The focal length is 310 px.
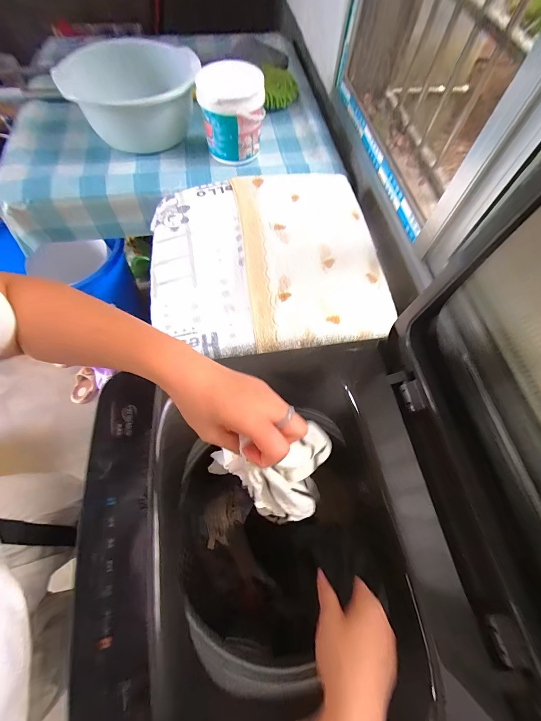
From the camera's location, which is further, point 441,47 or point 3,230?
point 3,230

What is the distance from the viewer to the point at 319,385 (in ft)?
1.70

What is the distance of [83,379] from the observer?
137.9 cm

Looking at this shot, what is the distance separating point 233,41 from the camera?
1.21 meters

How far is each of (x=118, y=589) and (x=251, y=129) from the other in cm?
104.3

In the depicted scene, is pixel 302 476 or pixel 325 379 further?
pixel 325 379

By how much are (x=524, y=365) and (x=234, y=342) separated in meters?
0.55

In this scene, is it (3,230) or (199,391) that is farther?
(3,230)

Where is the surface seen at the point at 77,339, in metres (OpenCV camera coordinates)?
(-0.196, -0.021, 0.313)

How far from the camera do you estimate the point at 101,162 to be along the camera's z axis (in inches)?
32.74

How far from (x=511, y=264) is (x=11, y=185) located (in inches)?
45.81

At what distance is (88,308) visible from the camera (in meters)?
0.32

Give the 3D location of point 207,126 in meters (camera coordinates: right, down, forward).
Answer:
(-0.172, -0.640, 0.843)

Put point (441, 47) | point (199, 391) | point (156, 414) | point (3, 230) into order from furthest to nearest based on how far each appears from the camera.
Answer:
point (3, 230) → point (441, 47) → point (156, 414) → point (199, 391)

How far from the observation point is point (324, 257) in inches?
26.29

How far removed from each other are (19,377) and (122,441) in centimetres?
116.4

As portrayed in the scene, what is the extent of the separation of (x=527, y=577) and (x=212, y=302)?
75.8 cm

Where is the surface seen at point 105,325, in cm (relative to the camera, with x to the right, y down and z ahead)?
(-16.9, -3.6, 31.5)

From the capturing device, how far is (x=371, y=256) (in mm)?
659

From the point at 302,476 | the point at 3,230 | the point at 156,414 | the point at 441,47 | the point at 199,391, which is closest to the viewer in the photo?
the point at 199,391

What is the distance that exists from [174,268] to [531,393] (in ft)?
2.50

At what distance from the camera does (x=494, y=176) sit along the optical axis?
1.714 ft

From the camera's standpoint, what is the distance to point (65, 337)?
312 mm
